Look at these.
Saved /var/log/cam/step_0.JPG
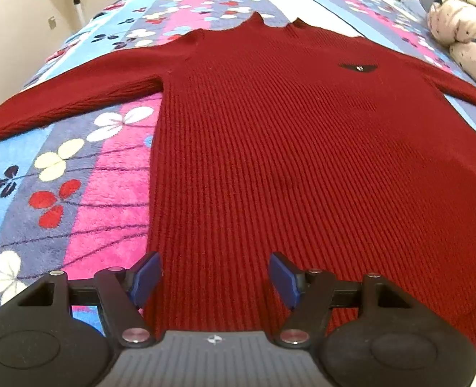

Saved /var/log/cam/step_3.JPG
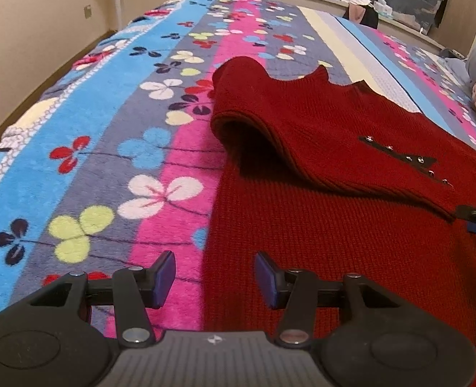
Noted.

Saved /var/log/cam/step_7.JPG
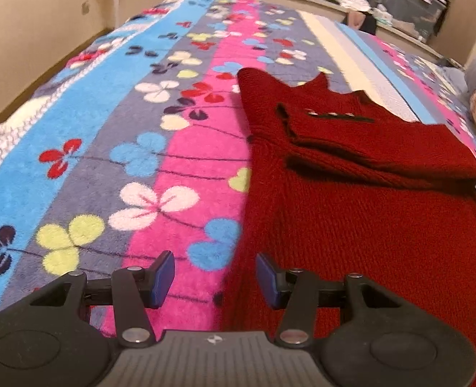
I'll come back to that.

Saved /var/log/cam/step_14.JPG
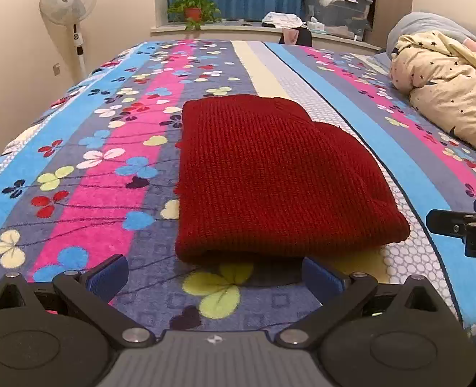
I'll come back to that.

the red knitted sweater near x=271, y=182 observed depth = 0.26 m
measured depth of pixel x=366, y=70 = 1.23 m
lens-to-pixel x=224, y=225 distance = 0.24 m
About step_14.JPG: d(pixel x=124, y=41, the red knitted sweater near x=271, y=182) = 2.16 m
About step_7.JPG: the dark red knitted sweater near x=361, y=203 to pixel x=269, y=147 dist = 0.12 m
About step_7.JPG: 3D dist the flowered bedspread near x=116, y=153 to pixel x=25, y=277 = 0.17 m
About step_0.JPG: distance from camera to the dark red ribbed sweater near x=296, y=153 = 0.25 m
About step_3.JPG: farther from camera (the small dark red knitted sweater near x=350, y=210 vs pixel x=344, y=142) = pixel x=344, y=142
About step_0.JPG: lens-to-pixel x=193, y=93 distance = 0.31 m
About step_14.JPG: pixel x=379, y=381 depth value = 0.04 m
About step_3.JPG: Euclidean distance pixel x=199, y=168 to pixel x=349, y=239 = 0.18 m
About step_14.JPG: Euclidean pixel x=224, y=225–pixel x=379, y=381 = 0.20 m
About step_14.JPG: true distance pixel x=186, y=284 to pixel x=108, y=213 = 0.15 m
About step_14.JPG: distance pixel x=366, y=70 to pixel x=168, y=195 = 1.35 m
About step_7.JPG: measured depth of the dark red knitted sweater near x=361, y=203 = 0.29 m
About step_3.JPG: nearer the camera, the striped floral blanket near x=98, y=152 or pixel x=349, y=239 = pixel x=349, y=239
